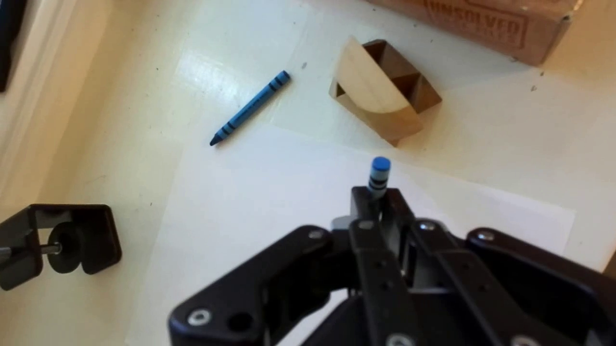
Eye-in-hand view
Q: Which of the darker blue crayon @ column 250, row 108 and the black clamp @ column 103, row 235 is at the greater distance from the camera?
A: the black clamp
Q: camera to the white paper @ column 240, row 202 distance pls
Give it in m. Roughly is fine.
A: 0.28 meters
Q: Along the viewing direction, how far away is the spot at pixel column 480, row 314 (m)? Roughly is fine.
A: 0.08 meters
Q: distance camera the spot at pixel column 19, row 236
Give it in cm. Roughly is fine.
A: 27 centimeters
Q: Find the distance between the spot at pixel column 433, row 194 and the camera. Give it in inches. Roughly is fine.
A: 9 inches
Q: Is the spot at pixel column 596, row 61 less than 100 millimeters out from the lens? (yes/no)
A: no
